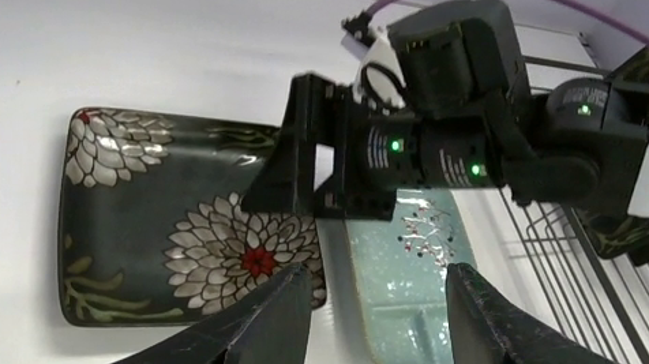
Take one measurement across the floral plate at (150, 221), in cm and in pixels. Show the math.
Actual span ≈ 18.0 cm
Opposite edges: (59, 217), (297, 217)
Apparent span = 297 - 59 = 238 px
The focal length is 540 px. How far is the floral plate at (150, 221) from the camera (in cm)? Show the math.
Depth = focal length · actual span / apparent span = 540 · 18.0 / 238 = 40.8 cm
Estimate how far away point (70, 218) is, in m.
0.380
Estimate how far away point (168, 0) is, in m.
0.570
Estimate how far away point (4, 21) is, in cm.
46.6
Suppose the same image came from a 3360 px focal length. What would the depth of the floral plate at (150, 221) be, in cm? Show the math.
Depth = focal length · actual span / apparent span = 3360 · 18.0 / 238 = 254.1 cm
